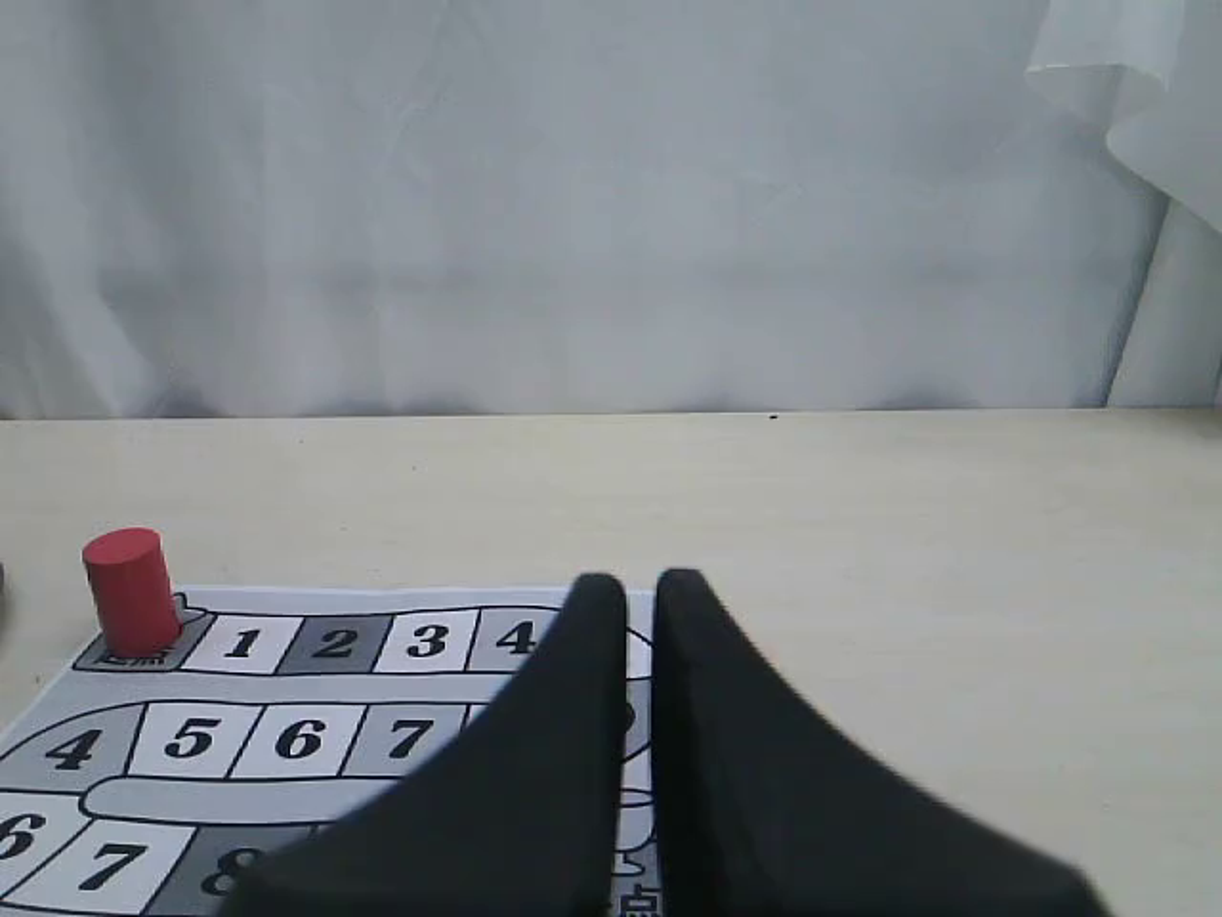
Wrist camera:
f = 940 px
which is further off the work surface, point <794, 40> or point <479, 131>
point <794, 40>
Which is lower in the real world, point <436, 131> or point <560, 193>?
point <560, 193>
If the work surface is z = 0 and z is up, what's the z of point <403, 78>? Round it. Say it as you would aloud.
twenty-five centimetres
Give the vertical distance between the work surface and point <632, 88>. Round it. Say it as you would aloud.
twenty-four centimetres
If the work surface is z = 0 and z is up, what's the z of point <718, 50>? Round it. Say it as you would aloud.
twenty-seven centimetres
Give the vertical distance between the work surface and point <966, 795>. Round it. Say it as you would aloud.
zero centimetres
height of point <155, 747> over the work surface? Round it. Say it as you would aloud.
zero centimetres
